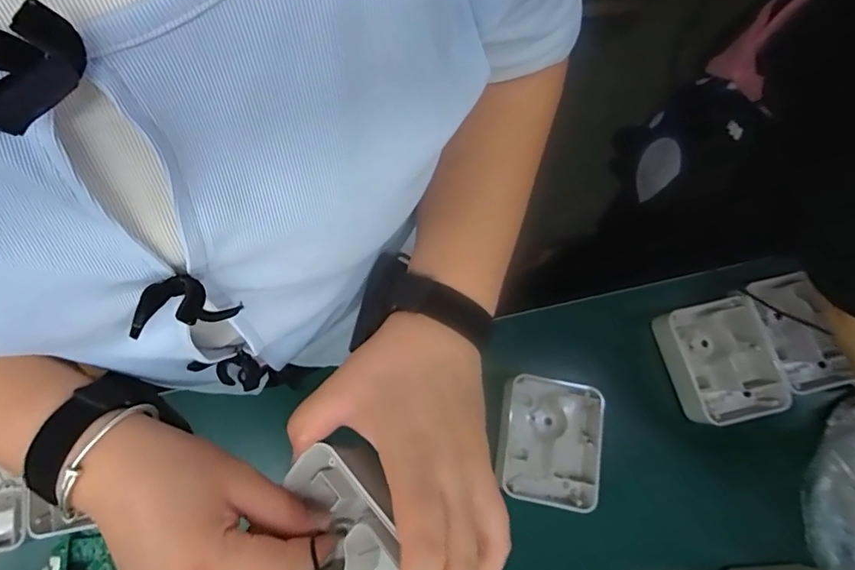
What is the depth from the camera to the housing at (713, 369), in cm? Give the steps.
Edge pixels: (700, 304), (745, 421)
Actual span across the view ≈ 14.4 cm
Span in pixels = √((745 − 700)² + (421 − 304)²) = 125 px
Focal length ≈ 500 px
Depth = focal length × actual span ÷ span in pixels = 500 × 14.4 ÷ 125 = 57.6 cm
